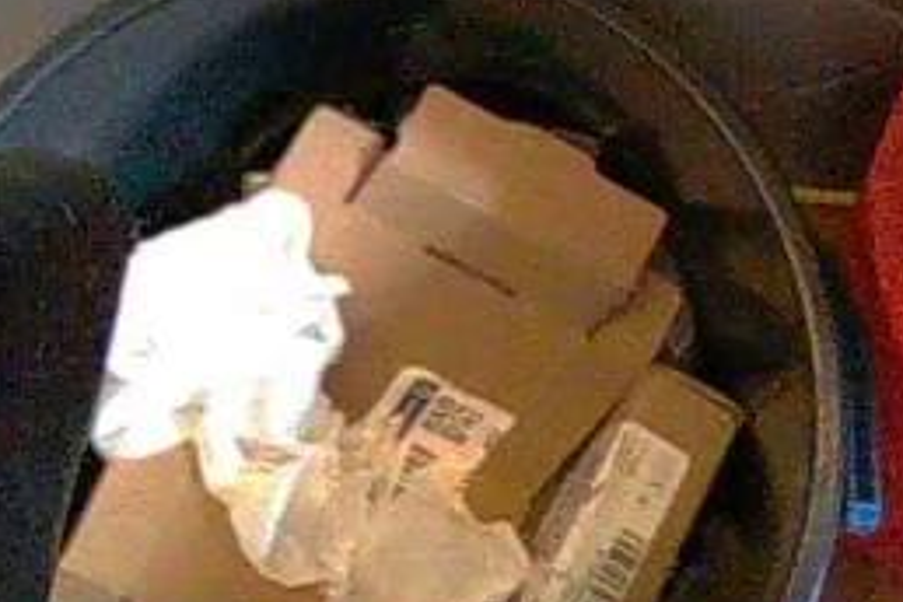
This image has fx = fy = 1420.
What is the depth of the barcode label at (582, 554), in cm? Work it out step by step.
Physical size: about 3.7 cm
Endpoints: (542, 536), (634, 578)
Apparent size = sqrt((634 - 542)^2 + (578 - 536)^2) = 101 px
Depth = focal length * physical size / apparent size = 1420 * 3.7 / 101 = 52.0 cm
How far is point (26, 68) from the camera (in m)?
0.44
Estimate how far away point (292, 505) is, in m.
0.53
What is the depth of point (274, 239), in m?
0.51
